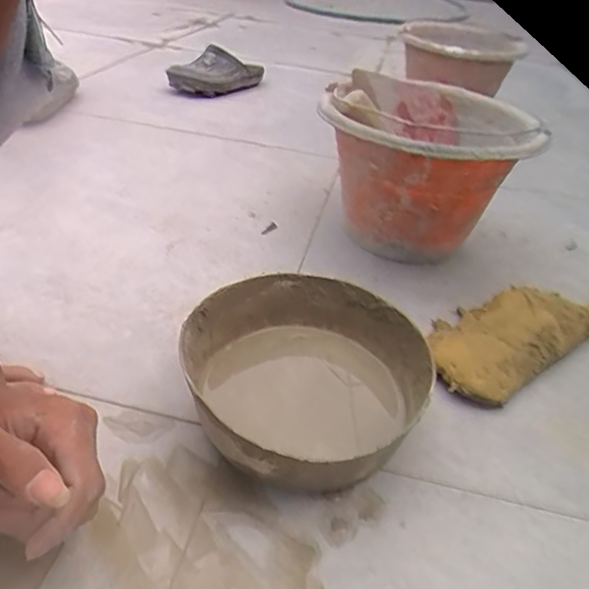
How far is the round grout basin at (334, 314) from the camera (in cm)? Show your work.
Edge pixels: (183, 374), (435, 374)
True span: about 19.7 cm
Apparent span = 435 - 183 = 252 px
Focal length: about 520 px
Depth = focal length * true span / apparent span = 520 * 19.7 / 252 = 40.7 cm
